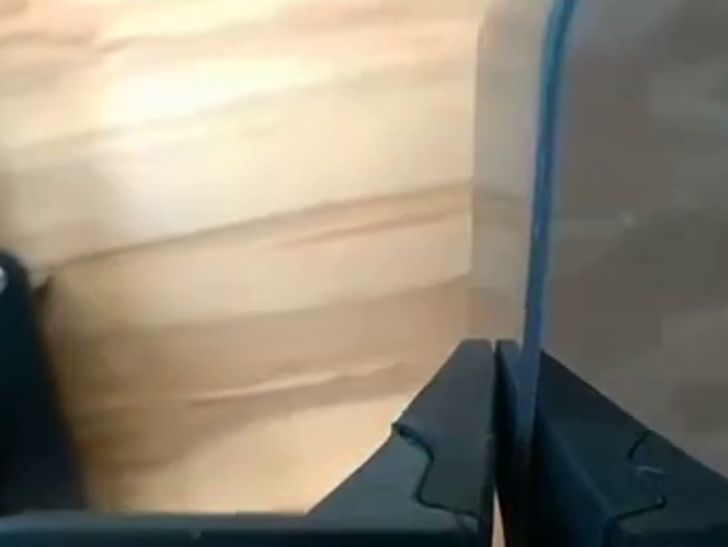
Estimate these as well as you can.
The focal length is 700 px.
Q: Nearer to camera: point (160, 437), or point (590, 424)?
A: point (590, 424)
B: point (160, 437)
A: A
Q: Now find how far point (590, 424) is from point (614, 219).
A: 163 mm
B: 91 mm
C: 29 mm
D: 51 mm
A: A
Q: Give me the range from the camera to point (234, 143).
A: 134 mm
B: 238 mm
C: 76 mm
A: B
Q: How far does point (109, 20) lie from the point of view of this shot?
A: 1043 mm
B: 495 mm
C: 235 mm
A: C
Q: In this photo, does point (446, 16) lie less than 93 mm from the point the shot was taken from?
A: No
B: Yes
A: A
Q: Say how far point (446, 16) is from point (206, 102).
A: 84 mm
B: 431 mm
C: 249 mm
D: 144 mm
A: A
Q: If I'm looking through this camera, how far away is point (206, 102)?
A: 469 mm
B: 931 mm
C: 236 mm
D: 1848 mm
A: C
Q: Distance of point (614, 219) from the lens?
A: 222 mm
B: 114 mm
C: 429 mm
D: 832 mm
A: A
